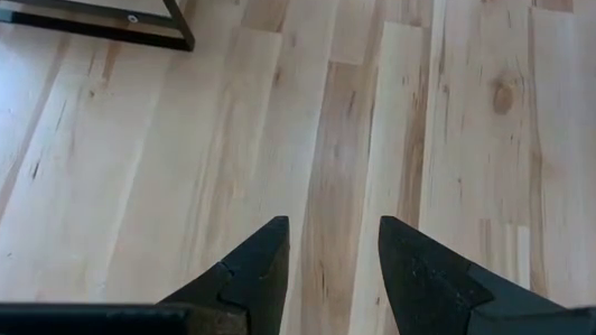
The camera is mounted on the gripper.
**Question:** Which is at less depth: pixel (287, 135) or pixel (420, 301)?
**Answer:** Pixel (420, 301).

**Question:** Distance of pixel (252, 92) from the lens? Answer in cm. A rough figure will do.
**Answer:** 30 cm.

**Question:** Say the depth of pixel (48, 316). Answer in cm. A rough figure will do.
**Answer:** 4 cm.

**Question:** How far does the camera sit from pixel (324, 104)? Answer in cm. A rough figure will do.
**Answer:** 30 cm.

